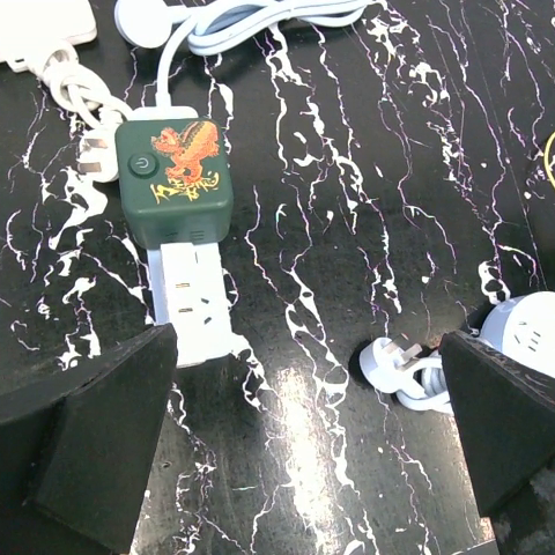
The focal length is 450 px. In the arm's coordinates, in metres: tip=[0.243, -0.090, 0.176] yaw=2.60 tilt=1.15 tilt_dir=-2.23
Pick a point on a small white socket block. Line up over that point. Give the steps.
Small white socket block: pixel (194, 306)
Spot straight below the gripper: (250, 373)
Error right in the picture: about -0.039 m
Error up in the picture: about 0.027 m
Picture right, in the arm's axes = (cos(yaw), sin(yaw)) = (cos(2.60), sin(2.60)) = (-0.857, 0.516)
Picture up, in the arm's axes = (-sin(yaw), cos(yaw)) = (-0.516, -0.857)
Move = error right * picture right + error up * picture up = -0.039 * (-0.857, 0.516) + 0.027 * (-0.516, -0.857) = (0.019, -0.043) m
Target = tip + move = (0.243, -0.090) + (0.019, -0.043) = (0.262, -0.133) m
Length of the move = sqrt(0.019^2 + (-0.043)^2) = 0.047 m
Lined up already (within 0.02 m)? 0.047 >= 0.02, so no
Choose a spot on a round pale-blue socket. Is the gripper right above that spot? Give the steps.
Round pale-blue socket: pixel (547, 341)
Spot straight below the gripper: (250, 373)
Error right in the picture: about 0.216 m
Error up in the picture: about 0.026 m
Picture right, in the arm's axes = (cos(yaw), sin(yaw)) = (cos(2.60), sin(2.60)) = (-0.857, 0.516)
Picture up, in the arm's axes = (-sin(yaw), cos(yaw)) = (-0.516, -0.857)
Move = error right * picture right + error up * picture up = 0.216 * (-0.857, 0.516) + 0.026 * (-0.516, -0.857) = (-0.199, 0.089) m
Target = tip + move = (0.243, -0.090) + (-0.199, 0.089) = (0.044, -0.001) m
Length of the move = sqrt((-0.199)^2 + 0.089^2) = 0.218 m
Lined up (within 0.02 m)? 0.218 >= 0.02, so no
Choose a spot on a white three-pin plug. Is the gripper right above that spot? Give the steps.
White three-pin plug: pixel (391, 357)
Spot straight below the gripper: (250, 373)
Error right in the picture: about 0.092 m
Error up in the picture: about 0.011 m
Picture right, in the arm's axes = (cos(yaw), sin(yaw)) = (cos(2.60), sin(2.60)) = (-0.857, 0.516)
Picture up, in the arm's axes = (-sin(yaw), cos(yaw)) = (-0.516, -0.857)
Move = error right * picture right + error up * picture up = 0.092 * (-0.857, 0.516) + 0.011 * (-0.516, -0.857) = (-0.085, 0.038) m
Target = tip + move = (0.243, -0.090) + (-0.085, 0.038) = (0.158, -0.052) m
Length of the move = sqrt((-0.085)^2 + 0.038^2) = 0.093 m
Lined up (within 0.02 m)? 0.093 >= 0.02, so no
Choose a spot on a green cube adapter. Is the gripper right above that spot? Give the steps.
Green cube adapter: pixel (172, 180)
Spot straight below the gripper: (250, 373)
Error right in the picture: about -0.055 m
Error up in the picture: about 0.092 m
Picture right, in the arm's axes = (cos(yaw), sin(yaw)) = (cos(2.60), sin(2.60)) = (-0.857, 0.516)
Picture up, in the arm's axes = (-sin(yaw), cos(yaw)) = (-0.516, -0.857)
Move = error right * picture right + error up * picture up = -0.055 * (-0.857, 0.516) + 0.092 * (-0.516, -0.857) = (0.000, -0.107) m
Target = tip + move = (0.243, -0.090) + (0.000, -0.107) = (0.243, -0.197) m
Length of the move = sqrt(0.000^2 + (-0.107)^2) = 0.107 m
Lined up (within 0.02 m)? 0.107 >= 0.02, so no
